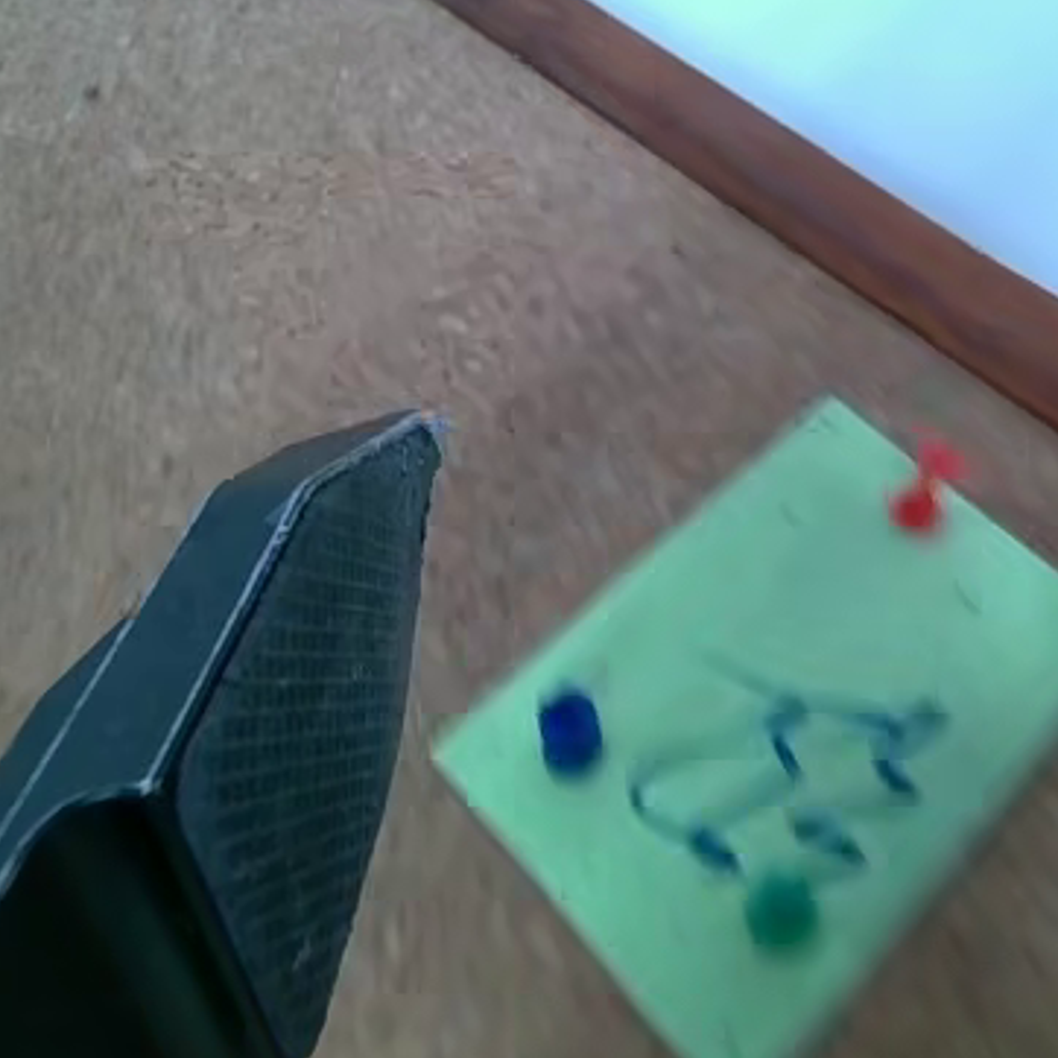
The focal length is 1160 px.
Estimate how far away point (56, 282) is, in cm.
18.4
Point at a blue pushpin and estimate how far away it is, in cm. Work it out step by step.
Location: (571, 726)
Opposite edges: (569, 688), (569, 775)
Span in pixels = 775 − 688 = 87 px
Actual span ≈ 1.1 cm
Distance from the camera = focal length × actual span ÷ span in pixels = 1160 × 1.1 ÷ 87 = 14.7 cm
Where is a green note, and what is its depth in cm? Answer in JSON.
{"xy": [784, 761], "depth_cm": 14.6}
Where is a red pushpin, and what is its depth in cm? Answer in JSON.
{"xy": [927, 480], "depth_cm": 16.7}
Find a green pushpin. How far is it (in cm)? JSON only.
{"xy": [778, 910], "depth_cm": 13.7}
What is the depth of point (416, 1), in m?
0.220
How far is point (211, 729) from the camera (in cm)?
6.3
